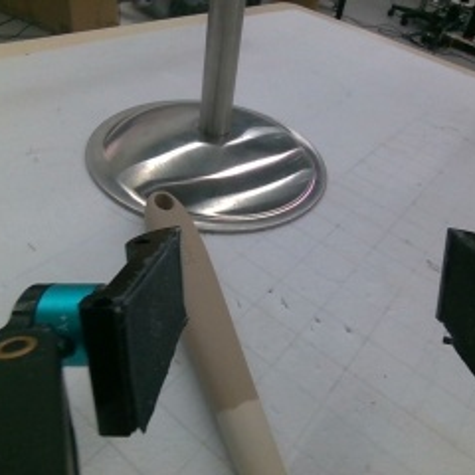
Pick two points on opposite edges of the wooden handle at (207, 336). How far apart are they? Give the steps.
Real span ≈ 1.8 cm
Edge pixels: (187, 344), (232, 328)
Span in the image = √((232 − 187)² + (344 − 328)²) = 48 px
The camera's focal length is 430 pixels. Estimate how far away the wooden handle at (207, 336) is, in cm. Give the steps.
Depth = focal length × real span ÷ span in the image = 430 × 1.8 ÷ 48 = 16.1 cm
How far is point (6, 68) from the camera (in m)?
0.316
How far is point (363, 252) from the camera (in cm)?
23.3
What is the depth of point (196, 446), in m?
0.142
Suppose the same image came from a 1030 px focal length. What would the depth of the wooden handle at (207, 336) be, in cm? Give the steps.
Depth = focal length × real span ÷ span in the image = 1030 × 1.8 ÷ 48 = 38.6 cm
